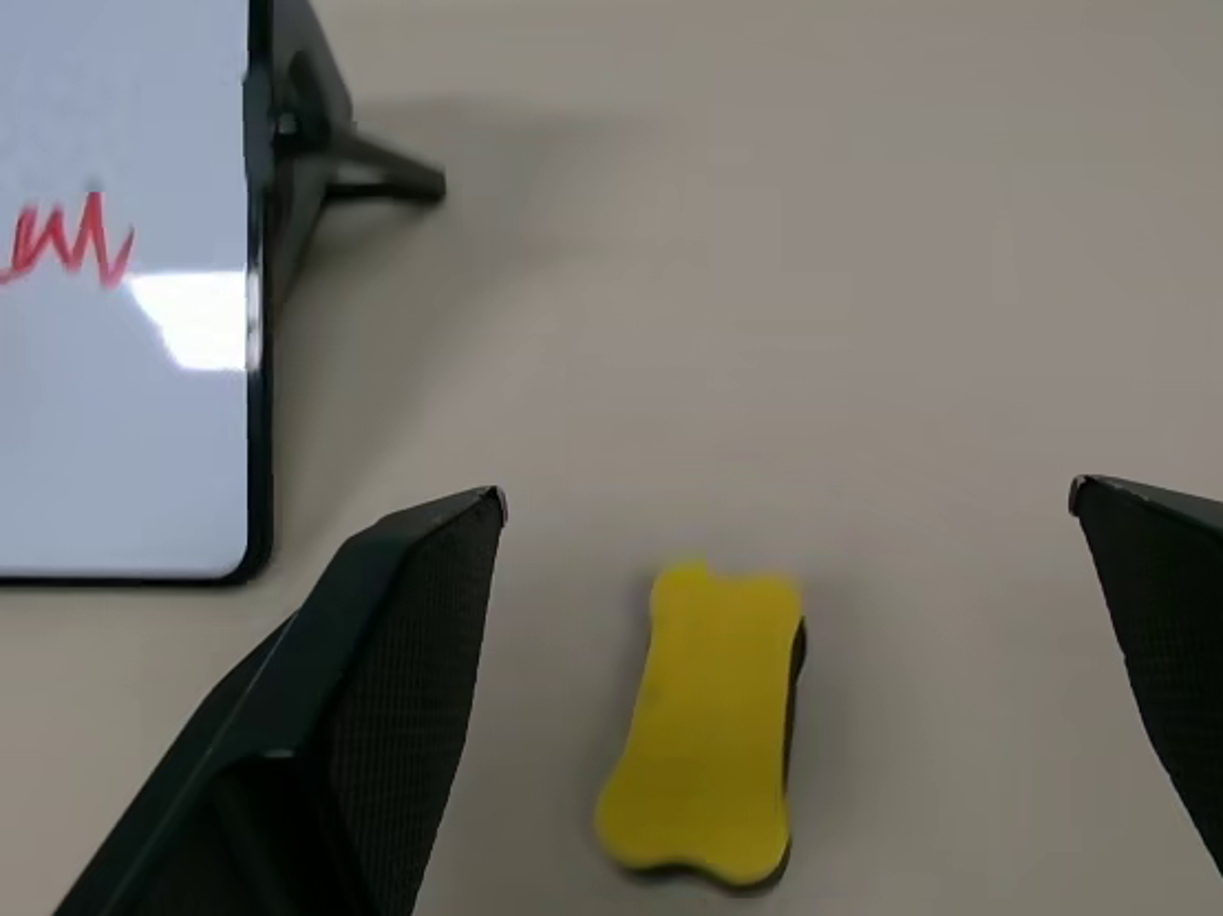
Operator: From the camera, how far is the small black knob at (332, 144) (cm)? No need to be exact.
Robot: About 24 cm
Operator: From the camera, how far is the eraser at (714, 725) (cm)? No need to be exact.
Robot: About 18 cm
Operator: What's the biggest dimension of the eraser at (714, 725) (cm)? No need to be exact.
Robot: About 6 cm
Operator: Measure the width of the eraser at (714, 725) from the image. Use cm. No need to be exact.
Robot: About 3 cm
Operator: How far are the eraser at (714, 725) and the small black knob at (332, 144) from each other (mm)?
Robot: About 189 mm
